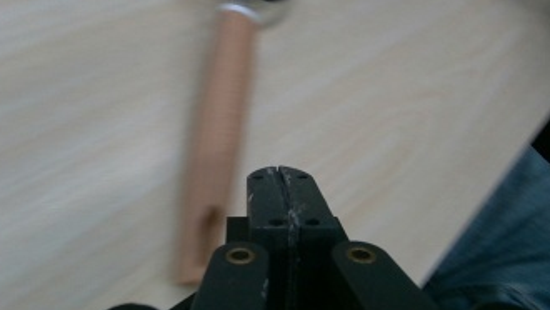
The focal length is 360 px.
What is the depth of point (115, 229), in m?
0.137
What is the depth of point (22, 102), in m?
0.143
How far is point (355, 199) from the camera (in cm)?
18.6
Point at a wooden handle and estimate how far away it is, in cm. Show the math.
Position in the image: (227, 84)
Edge pixels: (191, 143), (237, 153)
Apparent span = √((237 - 191)² + (153 - 143)²) = 47 px
Actual span ≈ 2.0 cm
Depth = focal length · actual span / apparent span = 360 · 2.0 / 47 = 15.3 cm
